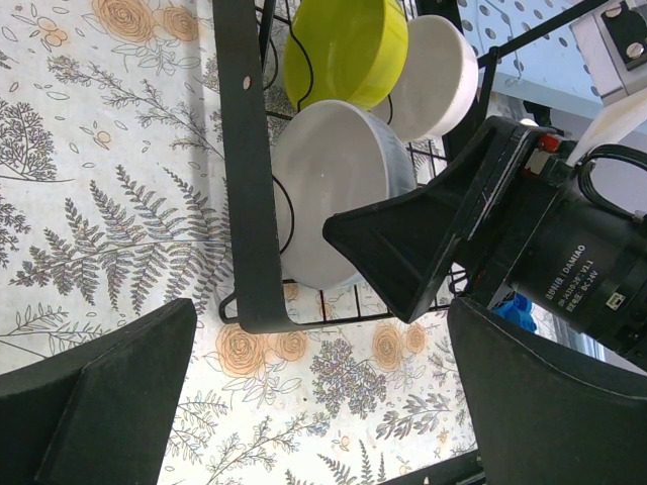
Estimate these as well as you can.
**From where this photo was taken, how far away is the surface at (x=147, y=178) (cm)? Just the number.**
27.9

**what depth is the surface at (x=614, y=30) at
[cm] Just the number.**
17.1

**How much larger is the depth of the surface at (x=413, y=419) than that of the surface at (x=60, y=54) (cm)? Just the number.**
12.8

